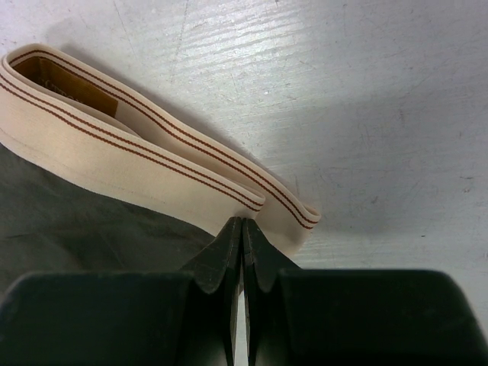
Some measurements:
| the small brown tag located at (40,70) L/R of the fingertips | Left. |
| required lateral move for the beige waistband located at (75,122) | Left. |
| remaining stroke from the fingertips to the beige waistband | 2.1 cm. |
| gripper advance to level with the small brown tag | 4.6 cm. |
